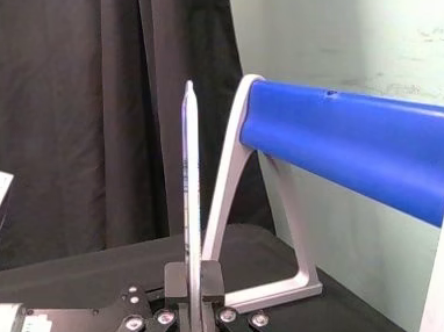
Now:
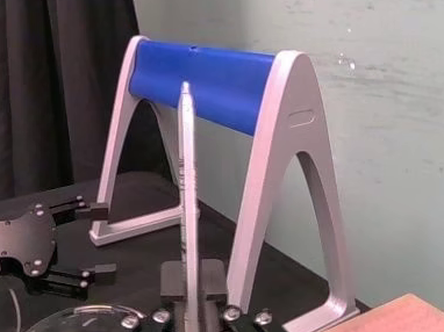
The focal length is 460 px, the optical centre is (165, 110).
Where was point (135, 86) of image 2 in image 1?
[248, 136]
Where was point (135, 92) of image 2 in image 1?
[248, 142]
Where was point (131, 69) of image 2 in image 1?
[243, 114]
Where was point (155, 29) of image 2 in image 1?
[254, 60]
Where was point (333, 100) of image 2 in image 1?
out of view
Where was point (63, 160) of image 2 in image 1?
[156, 202]
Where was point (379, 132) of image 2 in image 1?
out of view
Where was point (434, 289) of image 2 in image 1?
out of view
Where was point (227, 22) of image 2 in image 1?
[343, 53]
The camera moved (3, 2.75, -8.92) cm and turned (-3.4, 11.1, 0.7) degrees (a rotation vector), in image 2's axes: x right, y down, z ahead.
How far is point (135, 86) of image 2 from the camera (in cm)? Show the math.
In image 1: (248, 136)
Lens distortion: small
Corrected for the turn = (248, 136) rotated by (3.4, -11.1, -0.7) degrees = (158, 108)
Shift in x = 158 - 135 = 23 px
Pixels from centre = 158 - 165 = -7 px
Depth = (focal length * move right - pixels from centre * move ahead) / shift = (460 * 3 - (-7) * (-8.92)) / 23 = (1380 - 62.44) / 23 = 1317.56 / 23 = 57.3 cm
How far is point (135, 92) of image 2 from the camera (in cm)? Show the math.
In image 1: (248, 142)
Lens distortion: small
Corrected for the turn = (248, 142) rotated by (3.4, -11.1, -0.7) degrees = (158, 114)
Shift in x = 158 - 135 = 23 px
Pixels from centre = 158 - 165 = -7 px
Depth = (focal length * move right - pixels from centre * move ahead) / shift = (460 * 3 - (-7) * (-8.92)) / 23 = (1380 - 62.44) / 23 = 1317.56 / 23 = 57.3 cm
